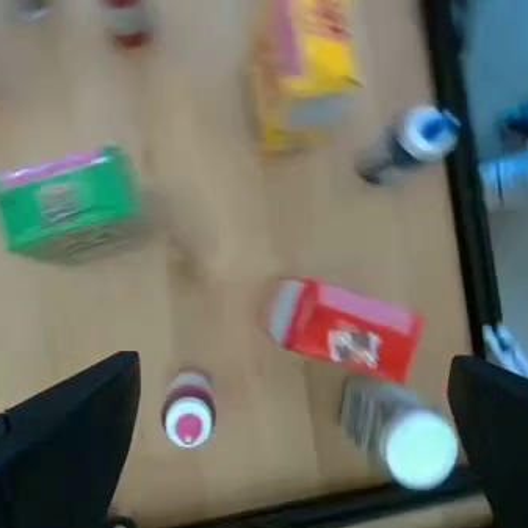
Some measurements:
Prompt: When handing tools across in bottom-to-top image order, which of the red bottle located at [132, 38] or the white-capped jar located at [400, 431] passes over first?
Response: the white-capped jar

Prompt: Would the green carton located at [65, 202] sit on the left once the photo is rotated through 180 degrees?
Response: no

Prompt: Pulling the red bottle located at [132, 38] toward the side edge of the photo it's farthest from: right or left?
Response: right

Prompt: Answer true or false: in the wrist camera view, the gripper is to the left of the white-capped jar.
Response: true

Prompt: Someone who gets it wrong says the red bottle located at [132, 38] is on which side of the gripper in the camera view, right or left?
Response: right

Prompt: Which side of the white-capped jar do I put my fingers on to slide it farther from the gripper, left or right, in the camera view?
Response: left

